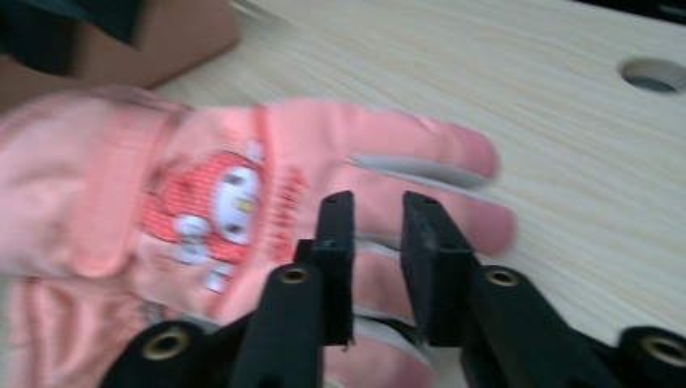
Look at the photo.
[INFO] the spot at column 93, row 29 distance from lens: 27.2 cm
[INFO] the spot at column 432, row 20 z-depth: 34.9 cm
[INFO] how much farther the spot at column 683, row 236 is than the spot at column 411, row 162: 3.2 cm
[INFO] depth offset the spot at column 615, row 264 relative to the spot at column 167, row 280: 2.8 cm
[INFO] the spot at column 46, row 325 z-depth: 17.1 cm
